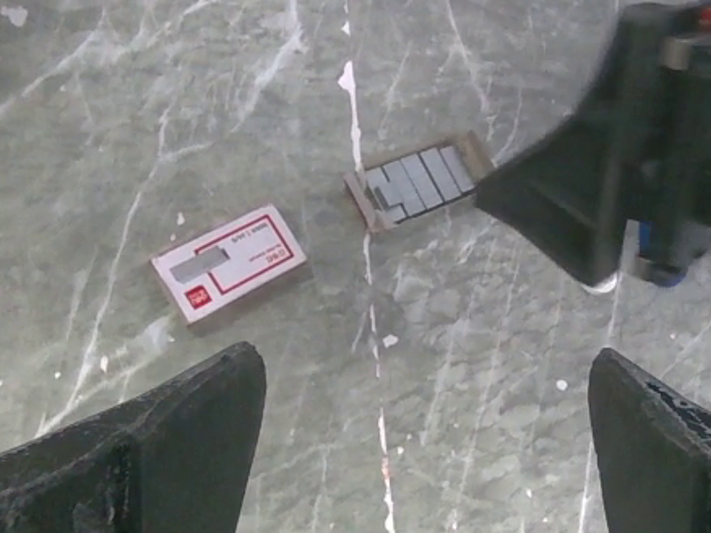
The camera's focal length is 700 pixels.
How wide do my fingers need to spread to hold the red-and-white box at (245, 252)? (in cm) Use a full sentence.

The red-and-white box at (245, 252) has a width of 3.7 centimetres.

